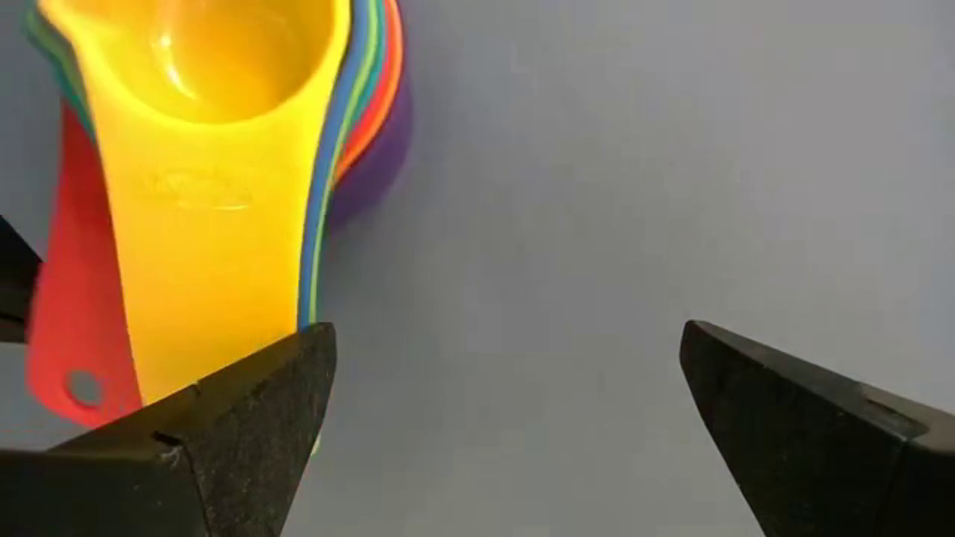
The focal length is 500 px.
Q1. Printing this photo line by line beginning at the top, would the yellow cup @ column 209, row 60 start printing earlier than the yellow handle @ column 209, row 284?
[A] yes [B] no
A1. [A]

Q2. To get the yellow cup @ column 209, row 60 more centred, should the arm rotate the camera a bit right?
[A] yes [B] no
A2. [B]

